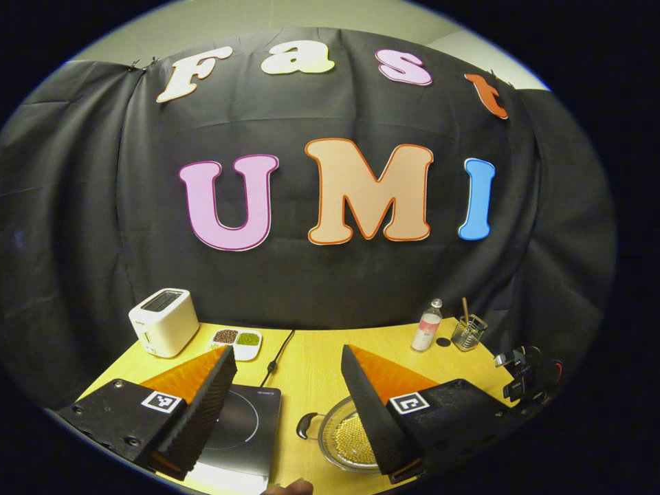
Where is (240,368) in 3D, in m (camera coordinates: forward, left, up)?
(0.450, 0.214, -0.354)

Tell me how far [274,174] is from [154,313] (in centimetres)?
50.9

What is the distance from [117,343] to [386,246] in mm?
1024

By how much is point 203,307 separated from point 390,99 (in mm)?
924

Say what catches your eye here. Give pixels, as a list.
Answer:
- cooktop (238, 426)

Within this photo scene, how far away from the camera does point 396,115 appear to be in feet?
1.582

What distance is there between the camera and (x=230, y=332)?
57.8 centimetres

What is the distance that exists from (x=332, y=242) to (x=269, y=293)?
0.249 metres

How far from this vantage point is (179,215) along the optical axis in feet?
1.705

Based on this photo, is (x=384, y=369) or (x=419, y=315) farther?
(x=419, y=315)

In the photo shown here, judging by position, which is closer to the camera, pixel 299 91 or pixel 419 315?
pixel 299 91

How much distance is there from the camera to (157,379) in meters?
0.065

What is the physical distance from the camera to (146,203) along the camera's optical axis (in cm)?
49.3

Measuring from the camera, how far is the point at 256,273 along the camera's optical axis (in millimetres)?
583

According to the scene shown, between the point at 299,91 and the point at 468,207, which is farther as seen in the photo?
the point at 468,207

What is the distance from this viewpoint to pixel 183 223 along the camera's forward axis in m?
0.527

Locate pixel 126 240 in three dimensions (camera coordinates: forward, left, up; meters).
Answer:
(0.504, 0.680, 0.033)

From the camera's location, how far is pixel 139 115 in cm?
40.2
